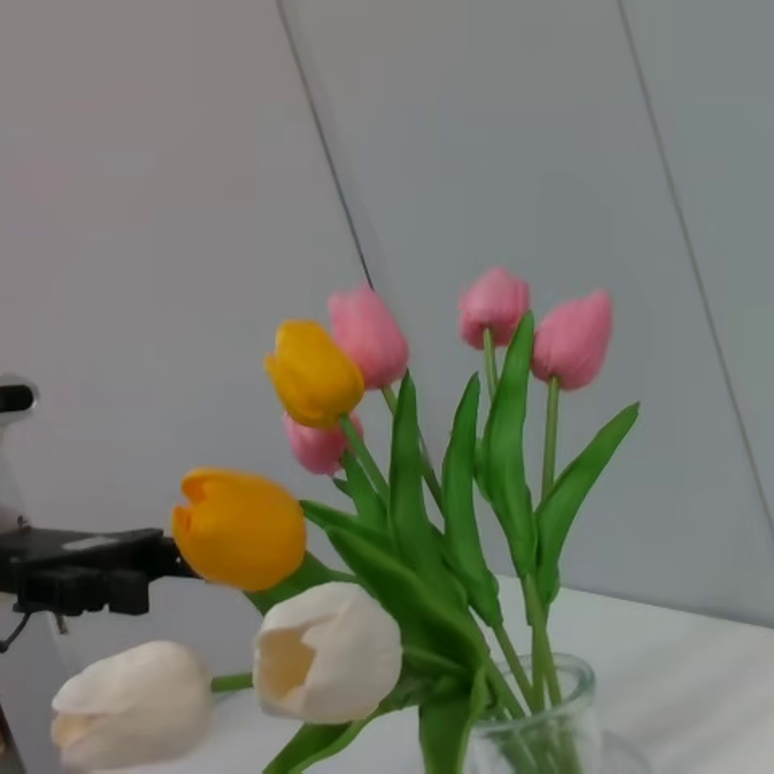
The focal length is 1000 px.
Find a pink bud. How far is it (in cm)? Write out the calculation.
Location: (571, 345)
Edges: (565, 389), (578, 298)
Size in pixels = √((578 − 565)² + (389 − 298)²) = 92 px
True size ≈ 3.9 cm
Depth = focal length × true size / size in pixels = 1000 × 3.9 / 92 = 42.4 cm
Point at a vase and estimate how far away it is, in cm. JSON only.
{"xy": [560, 740], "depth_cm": 34.6}
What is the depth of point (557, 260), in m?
0.761
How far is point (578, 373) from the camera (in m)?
0.416
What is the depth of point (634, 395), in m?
0.741
